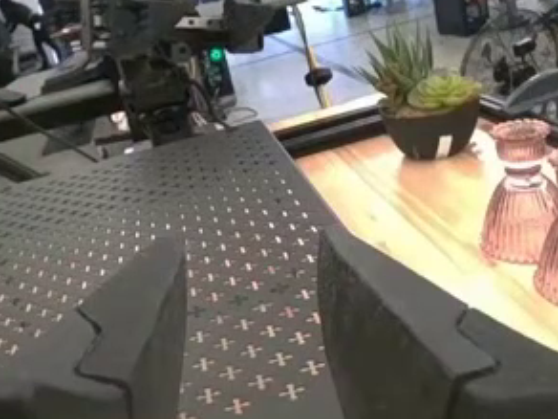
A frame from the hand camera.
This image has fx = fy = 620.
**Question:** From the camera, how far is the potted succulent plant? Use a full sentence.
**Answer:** Along the camera's viewing axis, the potted succulent plant is 63.8 centimeters out.

